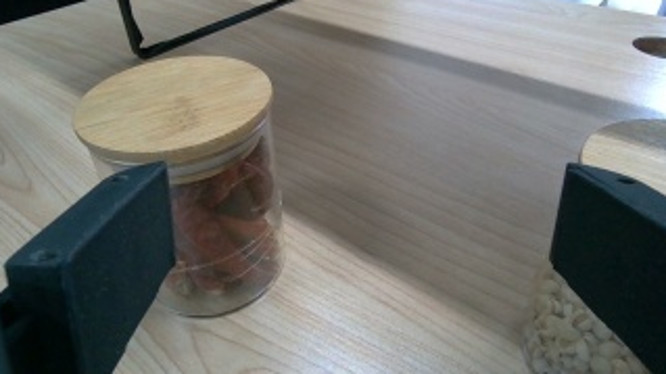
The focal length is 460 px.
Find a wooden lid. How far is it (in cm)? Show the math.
Pixel: (180, 107)
Endpoints: (76, 110), (266, 110)
Span in the image = 266 − 76 = 190 px
Real span ≈ 6.5 cm
Depth = focal length × real span ÷ span in the image = 460 × 6.5 ÷ 190 = 15.7 cm
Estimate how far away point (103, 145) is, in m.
0.136
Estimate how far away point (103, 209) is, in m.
0.073
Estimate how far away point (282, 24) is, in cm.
44.7
